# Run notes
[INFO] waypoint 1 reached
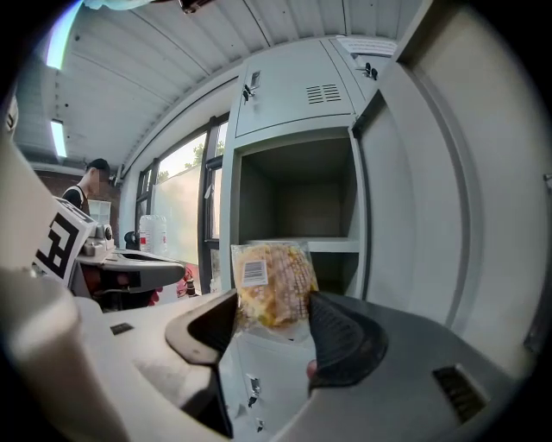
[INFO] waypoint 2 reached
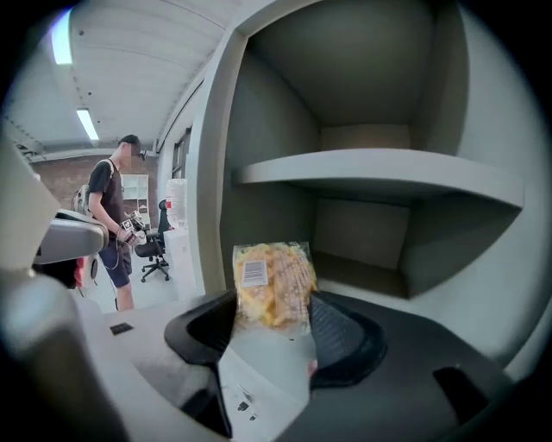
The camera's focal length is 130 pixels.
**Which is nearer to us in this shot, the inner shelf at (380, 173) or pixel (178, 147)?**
the inner shelf at (380, 173)

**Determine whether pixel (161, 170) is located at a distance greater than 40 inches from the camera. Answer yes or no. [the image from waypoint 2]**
yes

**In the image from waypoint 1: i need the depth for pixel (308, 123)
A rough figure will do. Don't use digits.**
eight inches

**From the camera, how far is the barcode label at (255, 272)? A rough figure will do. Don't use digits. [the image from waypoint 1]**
four inches

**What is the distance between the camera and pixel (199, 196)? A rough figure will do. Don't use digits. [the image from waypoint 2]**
four inches

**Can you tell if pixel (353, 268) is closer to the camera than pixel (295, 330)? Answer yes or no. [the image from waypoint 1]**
no

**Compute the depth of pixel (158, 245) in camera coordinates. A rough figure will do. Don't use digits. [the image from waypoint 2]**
sixty-four inches

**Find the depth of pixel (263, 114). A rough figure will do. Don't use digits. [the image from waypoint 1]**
nine inches

